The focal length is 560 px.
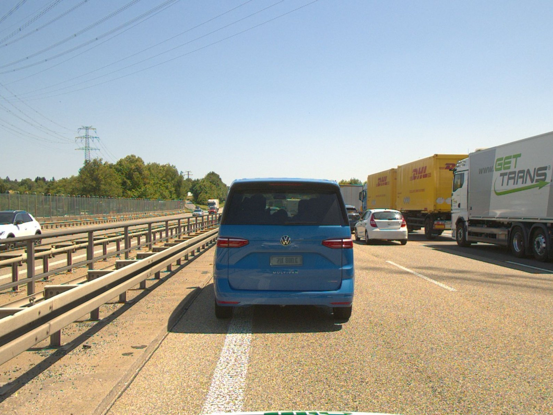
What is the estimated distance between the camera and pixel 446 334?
6.88 m

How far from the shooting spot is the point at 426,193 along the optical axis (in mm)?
28604

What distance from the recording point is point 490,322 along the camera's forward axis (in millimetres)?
7588

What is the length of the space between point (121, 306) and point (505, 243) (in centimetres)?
1503

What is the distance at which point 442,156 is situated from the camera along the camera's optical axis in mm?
27457

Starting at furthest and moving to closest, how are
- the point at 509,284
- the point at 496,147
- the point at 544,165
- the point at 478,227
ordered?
the point at 478,227 > the point at 496,147 > the point at 544,165 > the point at 509,284

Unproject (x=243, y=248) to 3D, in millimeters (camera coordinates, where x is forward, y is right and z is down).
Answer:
(7007, -408, 491)

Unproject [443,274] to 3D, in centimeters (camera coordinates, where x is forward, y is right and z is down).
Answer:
(1303, 389, 150)

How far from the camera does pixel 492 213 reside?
790 inches

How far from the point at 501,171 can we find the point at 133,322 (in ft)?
52.1

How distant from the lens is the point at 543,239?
656 inches

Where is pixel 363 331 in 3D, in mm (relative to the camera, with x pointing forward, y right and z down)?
(7022, 1091, 1488)

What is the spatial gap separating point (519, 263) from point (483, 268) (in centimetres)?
234

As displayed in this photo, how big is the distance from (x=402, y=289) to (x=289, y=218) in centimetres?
403

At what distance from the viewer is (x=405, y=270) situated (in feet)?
44.9

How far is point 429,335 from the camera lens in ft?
22.3

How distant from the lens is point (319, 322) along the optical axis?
23.9 ft

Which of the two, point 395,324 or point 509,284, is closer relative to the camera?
point 395,324

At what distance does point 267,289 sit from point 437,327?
2.29 m

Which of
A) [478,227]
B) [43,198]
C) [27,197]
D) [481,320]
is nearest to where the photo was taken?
[481,320]

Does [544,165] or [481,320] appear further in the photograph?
[544,165]

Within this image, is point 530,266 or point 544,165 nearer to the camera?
point 530,266

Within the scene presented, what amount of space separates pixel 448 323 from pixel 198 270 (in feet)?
21.6
